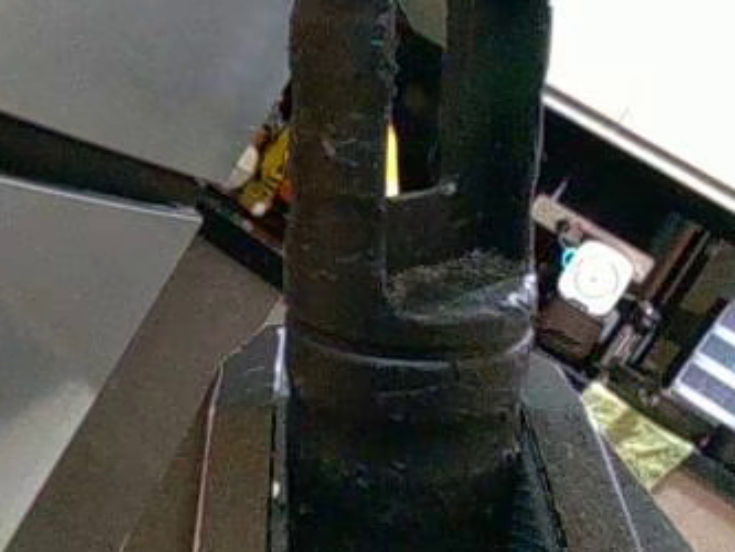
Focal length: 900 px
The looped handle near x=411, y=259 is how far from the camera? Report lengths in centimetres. roughly 7.6 centimetres
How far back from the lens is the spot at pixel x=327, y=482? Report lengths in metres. roughly 0.078 metres
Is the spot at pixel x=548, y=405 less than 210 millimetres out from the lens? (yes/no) yes
